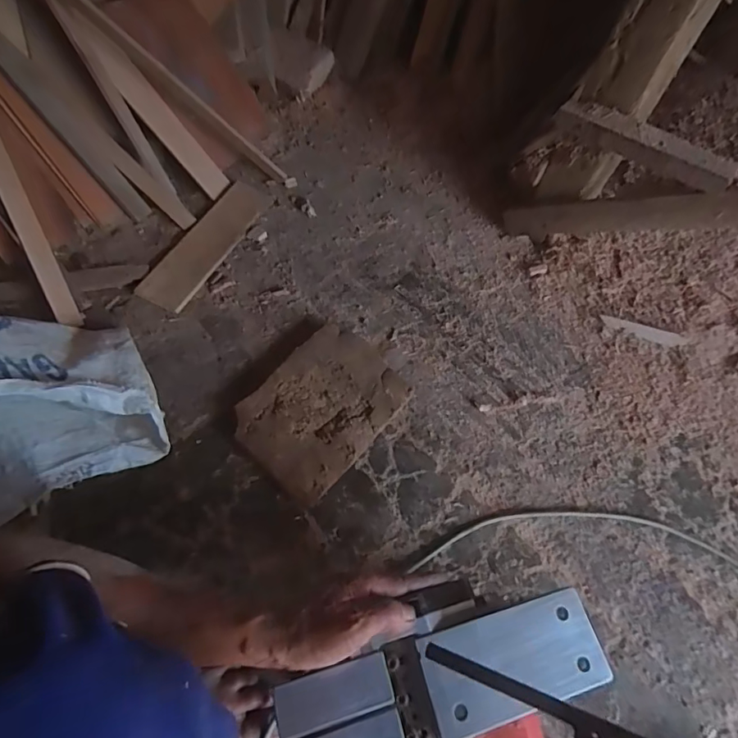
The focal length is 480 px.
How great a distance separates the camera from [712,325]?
2.602 feet

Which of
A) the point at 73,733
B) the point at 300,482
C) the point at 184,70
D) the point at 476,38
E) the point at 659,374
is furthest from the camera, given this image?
the point at 476,38

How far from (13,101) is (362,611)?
850mm

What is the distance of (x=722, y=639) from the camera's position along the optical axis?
564mm

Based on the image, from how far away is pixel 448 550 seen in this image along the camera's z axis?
58.8cm

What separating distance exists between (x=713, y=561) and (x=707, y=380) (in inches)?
11.22

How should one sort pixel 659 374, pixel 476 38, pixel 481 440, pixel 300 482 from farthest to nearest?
pixel 476 38
pixel 659 374
pixel 481 440
pixel 300 482

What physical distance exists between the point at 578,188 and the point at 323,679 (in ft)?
2.486

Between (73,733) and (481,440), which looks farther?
(481,440)

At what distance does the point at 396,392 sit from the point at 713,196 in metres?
0.496

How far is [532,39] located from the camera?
1032 millimetres

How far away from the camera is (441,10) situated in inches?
42.70

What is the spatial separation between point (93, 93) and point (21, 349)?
47.9 centimetres

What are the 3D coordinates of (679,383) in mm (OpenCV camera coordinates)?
(492, 23, 756)

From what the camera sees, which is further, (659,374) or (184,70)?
(184,70)

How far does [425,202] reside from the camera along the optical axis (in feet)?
3.041

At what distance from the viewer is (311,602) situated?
0.384m

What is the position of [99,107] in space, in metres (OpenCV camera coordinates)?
(-0.431, -0.419, 0.763)

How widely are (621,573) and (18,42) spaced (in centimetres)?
117.6

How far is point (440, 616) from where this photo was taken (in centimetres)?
41.4

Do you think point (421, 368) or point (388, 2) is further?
point (388, 2)

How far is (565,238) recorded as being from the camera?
0.851 meters

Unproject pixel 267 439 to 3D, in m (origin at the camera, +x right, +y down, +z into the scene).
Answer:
(-0.131, 0.091, 0.618)
